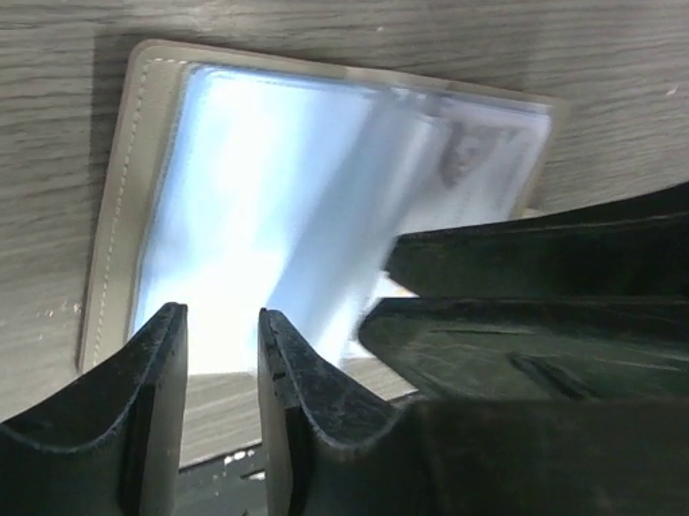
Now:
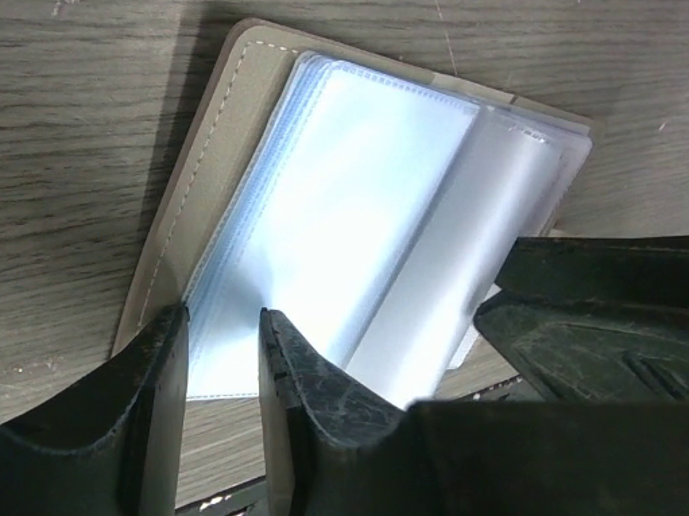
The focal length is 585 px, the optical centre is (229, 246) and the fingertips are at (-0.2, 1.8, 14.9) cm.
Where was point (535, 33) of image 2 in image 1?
[516, 1]
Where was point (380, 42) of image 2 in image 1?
[358, 15]
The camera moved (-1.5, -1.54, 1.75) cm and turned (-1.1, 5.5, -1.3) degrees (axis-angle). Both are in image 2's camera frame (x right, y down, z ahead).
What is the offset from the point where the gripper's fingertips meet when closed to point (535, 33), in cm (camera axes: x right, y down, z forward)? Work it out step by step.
Match in image 1: (516, 1)
Lens distortion: small
Corrected for the turn = (516, 1) rotated by (1.1, -5.5, 1.3) degrees = (457, 4)
Shift in x = 457 - 535 = -78 px
Pixels from centre = 457 - 229 = 228 px
Depth = (focal length * move right - pixels from centre * move ahead) / shift = (585 * (-1.5) - 228 * 1.75) / (-78) = (-877.5 - 399) / (-78) = -1276.5 / (-78) = 16.4 cm
Right of the camera: about 8.7 cm
Down from the camera: about -6.1 cm
From the fingertips = (right, down, depth) - fingertips = (8.7, -6.1, 16.4) - (-0.2, 1.8, 14.9) = (8.9, -7.9, 1.5) cm
Between the fingers? no
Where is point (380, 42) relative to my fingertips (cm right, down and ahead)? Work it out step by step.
Match in image 1: (358, 15)
Lens distortion: small
Corrected for the turn = (358, 15) rotated by (1.1, -5.5, 1.3) degrees = (306, 8)
Shift in x = 306 - 380 = -74 px
Pixels from centre = 306 - 229 = 77 px
Depth = (focal length * move right - pixels from centre * move ahead) / shift = (585 * (-1.5) - 77 * 1.75) / (-74) = (-877.5 - 134.75) / (-74) = -1012.25 / (-74) = 13.7 cm
Right of the camera = (x - centre x) * depth / focal length = (380 - 229) * 13.7 / 585 = 3.5 cm
Down from the camera = (y - centre y) * depth / focal length = (42 - 246) * 13.7 / 585 = -4.8 cm
From the fingertips = (right, down, depth) - fingertips = (3.5, -4.8, 13.7) - (-0.2, 1.8, 14.9) = (3.7, -6.6, -1.2) cm
Between the fingers? no
